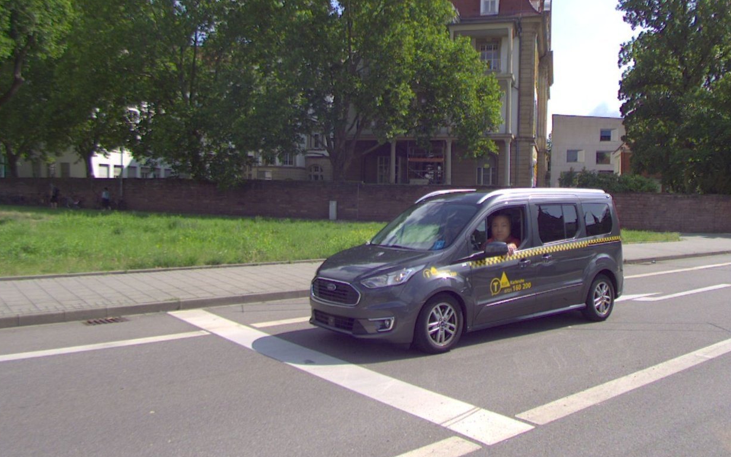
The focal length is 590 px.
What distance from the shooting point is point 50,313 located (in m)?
7.91

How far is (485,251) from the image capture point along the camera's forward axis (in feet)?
21.5

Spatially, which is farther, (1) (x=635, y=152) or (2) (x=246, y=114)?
(1) (x=635, y=152)

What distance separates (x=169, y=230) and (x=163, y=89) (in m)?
25.4

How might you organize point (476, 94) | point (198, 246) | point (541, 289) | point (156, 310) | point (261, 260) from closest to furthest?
1. point (541, 289)
2. point (156, 310)
3. point (261, 260)
4. point (198, 246)
5. point (476, 94)

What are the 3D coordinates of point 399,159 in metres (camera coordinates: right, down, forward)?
(2.72, -5.25, 46.14)

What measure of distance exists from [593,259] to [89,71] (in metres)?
37.2

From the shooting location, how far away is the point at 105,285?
32.3ft

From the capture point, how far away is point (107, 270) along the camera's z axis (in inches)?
438

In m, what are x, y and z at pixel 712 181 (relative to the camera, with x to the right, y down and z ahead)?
(21.28, -2.74, 34.68)

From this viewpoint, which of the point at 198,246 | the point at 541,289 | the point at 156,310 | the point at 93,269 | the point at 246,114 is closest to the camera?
the point at 541,289

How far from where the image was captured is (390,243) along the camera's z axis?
7.04m

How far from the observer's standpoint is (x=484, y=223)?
817cm

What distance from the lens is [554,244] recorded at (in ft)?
24.2

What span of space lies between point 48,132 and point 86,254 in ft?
106

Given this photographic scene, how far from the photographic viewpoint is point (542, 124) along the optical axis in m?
55.7

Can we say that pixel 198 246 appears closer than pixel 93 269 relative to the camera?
No

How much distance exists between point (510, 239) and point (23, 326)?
6.13 meters

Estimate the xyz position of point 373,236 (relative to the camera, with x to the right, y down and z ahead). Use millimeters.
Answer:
(114, 103, 7723)

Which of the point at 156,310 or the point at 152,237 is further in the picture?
the point at 152,237

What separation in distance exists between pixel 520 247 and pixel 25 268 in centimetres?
876

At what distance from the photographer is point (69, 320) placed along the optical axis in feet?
26.1

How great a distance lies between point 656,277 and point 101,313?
1122 centimetres
